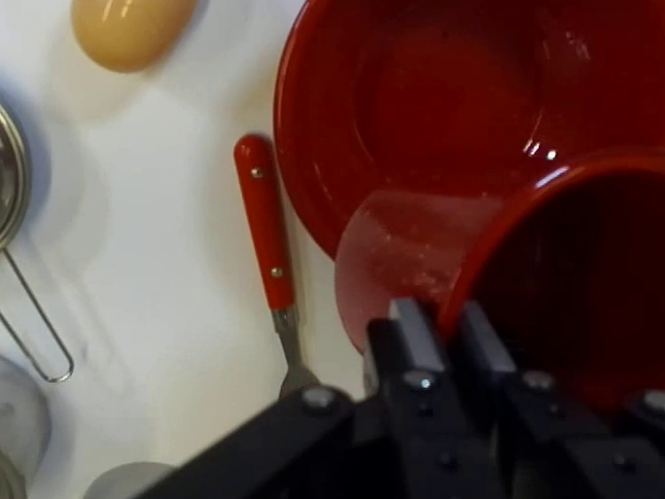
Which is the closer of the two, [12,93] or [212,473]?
[212,473]

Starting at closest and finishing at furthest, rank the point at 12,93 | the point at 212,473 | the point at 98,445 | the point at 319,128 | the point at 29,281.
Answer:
the point at 212,473
the point at 319,128
the point at 12,93
the point at 29,281
the point at 98,445

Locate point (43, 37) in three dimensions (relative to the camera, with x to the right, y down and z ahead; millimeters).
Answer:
(-128, -94, 313)

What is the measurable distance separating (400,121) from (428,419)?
0.716ft

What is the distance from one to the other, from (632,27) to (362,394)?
219 mm

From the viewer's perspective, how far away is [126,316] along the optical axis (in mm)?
364

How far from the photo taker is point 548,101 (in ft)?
1.041

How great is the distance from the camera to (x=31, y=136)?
0.328 meters

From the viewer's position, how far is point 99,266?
0.353m

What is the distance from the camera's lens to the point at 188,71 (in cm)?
32.3

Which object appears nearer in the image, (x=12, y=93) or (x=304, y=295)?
(x=12, y=93)

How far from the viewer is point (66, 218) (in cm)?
34.3

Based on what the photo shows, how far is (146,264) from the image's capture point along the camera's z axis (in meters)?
0.355

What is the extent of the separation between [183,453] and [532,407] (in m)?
0.311

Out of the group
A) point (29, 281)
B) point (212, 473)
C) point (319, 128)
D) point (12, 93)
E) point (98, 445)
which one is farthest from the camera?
point (98, 445)

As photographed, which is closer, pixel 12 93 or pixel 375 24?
pixel 375 24

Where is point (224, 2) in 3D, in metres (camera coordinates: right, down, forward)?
(-0.048, -0.108, 0.314)

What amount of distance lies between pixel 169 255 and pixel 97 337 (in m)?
0.061

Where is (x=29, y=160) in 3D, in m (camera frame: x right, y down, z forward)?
(-0.138, -0.041, 0.320)

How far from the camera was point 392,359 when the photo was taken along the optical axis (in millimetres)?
148

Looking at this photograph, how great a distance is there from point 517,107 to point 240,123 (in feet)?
0.412

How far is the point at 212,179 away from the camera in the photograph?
0.342m

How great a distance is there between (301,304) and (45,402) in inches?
5.89
